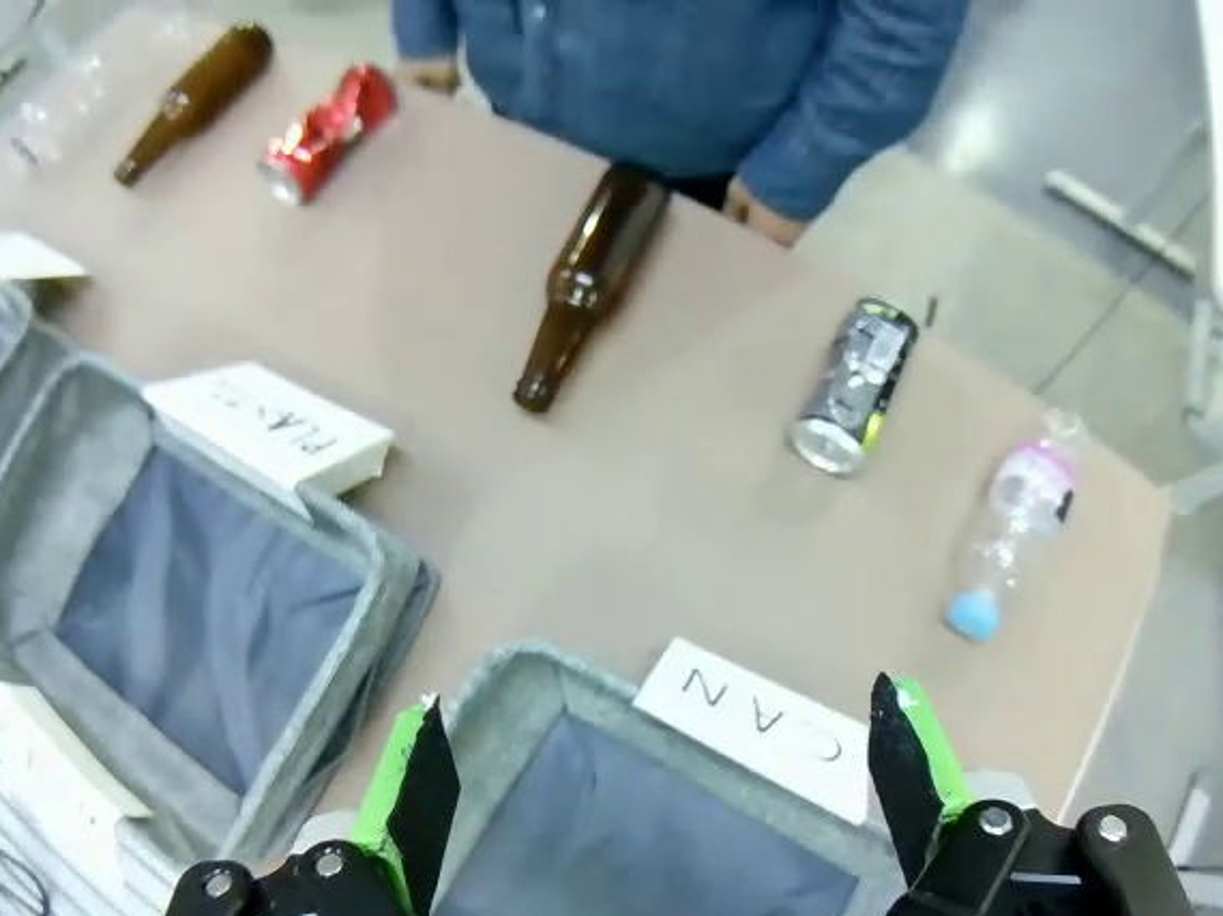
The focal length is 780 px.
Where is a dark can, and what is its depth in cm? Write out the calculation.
Position in the image: (855, 387)
Edges: (822, 371), (890, 404)
Span in pixels = √((890 − 822)² + (404 − 371)²) = 76 px
Real span ≈ 4.8 cm
Distance from the camera = focal length × real span / span in pixels = 780 × 4.8 / 76 = 49.3 cm
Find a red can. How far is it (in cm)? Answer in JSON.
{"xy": [329, 129], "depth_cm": 52.9}
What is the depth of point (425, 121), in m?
0.578
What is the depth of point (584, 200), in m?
0.558
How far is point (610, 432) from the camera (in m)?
0.509
